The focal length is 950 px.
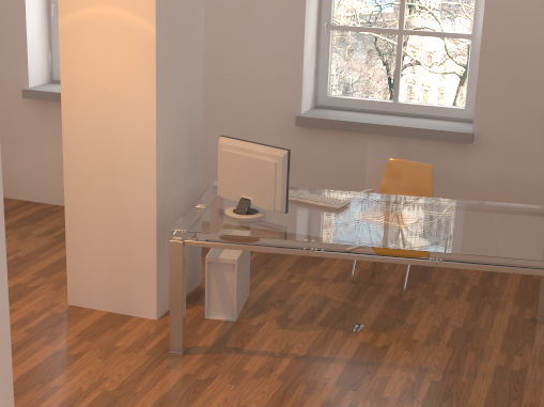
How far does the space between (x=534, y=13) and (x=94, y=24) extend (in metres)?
3.02

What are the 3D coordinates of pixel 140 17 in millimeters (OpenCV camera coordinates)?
(-748, -1058, 5417)

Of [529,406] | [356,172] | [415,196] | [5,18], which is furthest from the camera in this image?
[5,18]

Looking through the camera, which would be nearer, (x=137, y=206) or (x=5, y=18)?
(x=137, y=206)

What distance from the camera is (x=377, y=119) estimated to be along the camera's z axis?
7.20 metres

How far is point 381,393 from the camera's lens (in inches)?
199

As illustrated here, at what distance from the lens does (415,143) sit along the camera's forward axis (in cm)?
704

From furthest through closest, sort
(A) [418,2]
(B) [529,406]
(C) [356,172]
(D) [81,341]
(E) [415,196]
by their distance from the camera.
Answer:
(A) [418,2], (C) [356,172], (E) [415,196], (D) [81,341], (B) [529,406]

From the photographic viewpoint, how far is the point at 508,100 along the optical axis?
674cm

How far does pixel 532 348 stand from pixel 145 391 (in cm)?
234

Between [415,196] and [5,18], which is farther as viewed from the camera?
[5,18]

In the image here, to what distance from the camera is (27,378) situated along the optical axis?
5.09 m

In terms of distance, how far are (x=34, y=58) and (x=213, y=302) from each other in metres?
3.25

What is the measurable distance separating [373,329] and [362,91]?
12.7 ft

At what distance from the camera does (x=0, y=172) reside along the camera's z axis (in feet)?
13.6

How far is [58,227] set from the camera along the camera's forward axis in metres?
7.64

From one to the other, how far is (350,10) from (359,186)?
249cm

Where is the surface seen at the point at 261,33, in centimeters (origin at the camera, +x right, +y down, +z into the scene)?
(-8, -129, 722)

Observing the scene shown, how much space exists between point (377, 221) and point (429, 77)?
3.80 meters

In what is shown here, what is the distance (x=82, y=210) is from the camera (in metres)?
5.88

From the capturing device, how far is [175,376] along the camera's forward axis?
517 cm

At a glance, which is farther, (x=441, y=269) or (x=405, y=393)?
(x=441, y=269)

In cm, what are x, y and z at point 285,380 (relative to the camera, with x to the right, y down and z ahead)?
(8, 97, 516)
